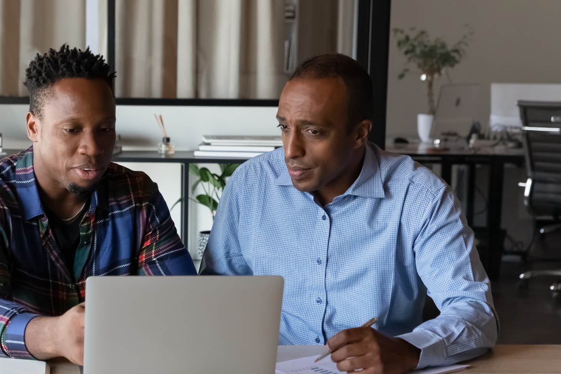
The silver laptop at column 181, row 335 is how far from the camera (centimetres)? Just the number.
163.9
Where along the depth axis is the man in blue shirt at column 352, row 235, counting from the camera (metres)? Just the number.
2.194
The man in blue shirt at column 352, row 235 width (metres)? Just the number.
0.496
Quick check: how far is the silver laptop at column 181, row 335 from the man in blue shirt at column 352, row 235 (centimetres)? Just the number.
66.1
